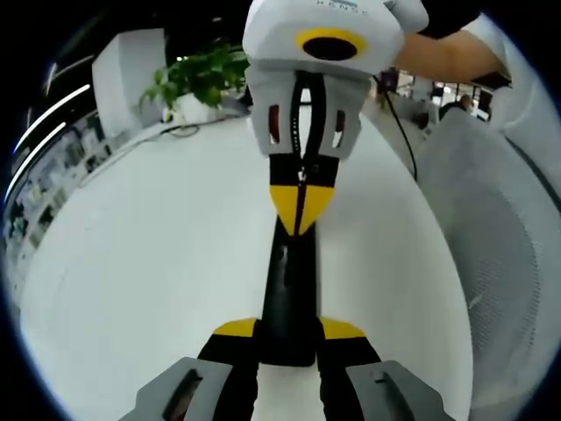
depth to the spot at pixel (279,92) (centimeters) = 9.7
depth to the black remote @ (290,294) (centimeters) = 12.9
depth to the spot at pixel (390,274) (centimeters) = 14.8
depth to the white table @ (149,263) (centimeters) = 16.0
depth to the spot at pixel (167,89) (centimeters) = 35.5
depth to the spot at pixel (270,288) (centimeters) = 13.6
